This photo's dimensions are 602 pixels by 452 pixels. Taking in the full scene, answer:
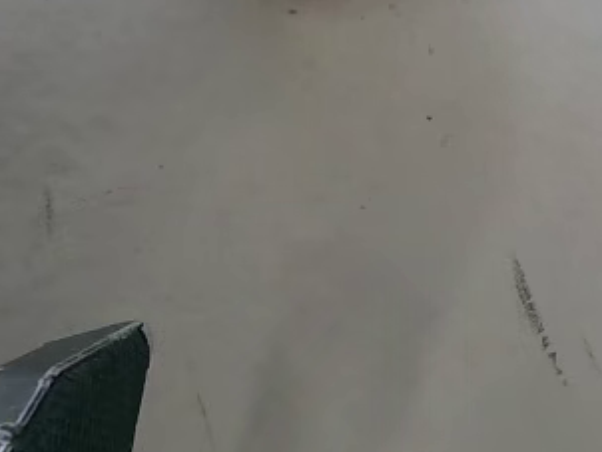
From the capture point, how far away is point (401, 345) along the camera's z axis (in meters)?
0.15

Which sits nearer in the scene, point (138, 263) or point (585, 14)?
point (138, 263)

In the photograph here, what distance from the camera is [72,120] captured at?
0.17 meters

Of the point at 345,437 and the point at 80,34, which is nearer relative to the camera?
the point at 345,437

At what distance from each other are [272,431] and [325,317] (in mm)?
25

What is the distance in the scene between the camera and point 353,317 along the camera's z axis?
0.15 meters

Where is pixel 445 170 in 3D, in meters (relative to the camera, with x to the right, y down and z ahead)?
(0.032, -0.012, 0.173)

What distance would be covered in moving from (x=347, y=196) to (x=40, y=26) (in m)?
0.08

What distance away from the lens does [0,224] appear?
155mm

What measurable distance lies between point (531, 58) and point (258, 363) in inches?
4.04

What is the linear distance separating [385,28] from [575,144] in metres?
0.05

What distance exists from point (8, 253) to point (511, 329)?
3.89 inches

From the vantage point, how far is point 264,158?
0.17m

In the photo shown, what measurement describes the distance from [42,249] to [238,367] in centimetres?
4.4

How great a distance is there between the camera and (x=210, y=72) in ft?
0.58

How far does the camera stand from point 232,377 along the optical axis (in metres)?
0.14

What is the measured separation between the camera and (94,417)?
0.273 feet

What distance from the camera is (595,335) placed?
157mm

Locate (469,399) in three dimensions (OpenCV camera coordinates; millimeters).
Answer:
(32, 33, 147)

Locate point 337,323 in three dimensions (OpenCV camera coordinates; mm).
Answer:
(7, 19, 152)
